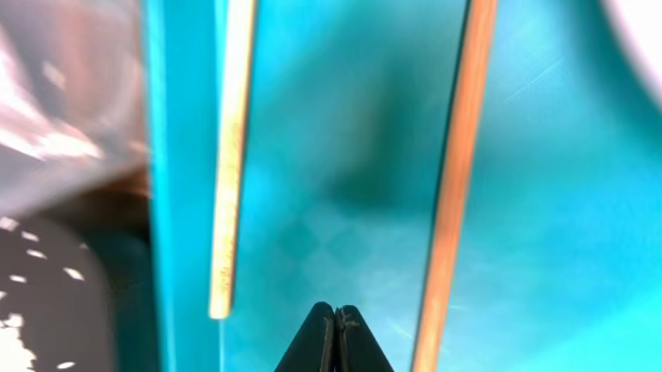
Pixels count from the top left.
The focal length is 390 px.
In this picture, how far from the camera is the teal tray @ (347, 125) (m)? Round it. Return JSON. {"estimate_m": 0.12}
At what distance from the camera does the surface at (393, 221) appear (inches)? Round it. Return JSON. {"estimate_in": 5}
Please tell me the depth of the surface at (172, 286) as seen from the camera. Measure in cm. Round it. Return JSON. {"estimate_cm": 13}
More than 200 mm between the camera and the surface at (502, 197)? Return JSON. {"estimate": false}
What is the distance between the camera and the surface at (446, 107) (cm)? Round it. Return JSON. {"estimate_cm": 11}
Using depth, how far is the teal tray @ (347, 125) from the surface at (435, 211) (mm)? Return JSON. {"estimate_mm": 38}
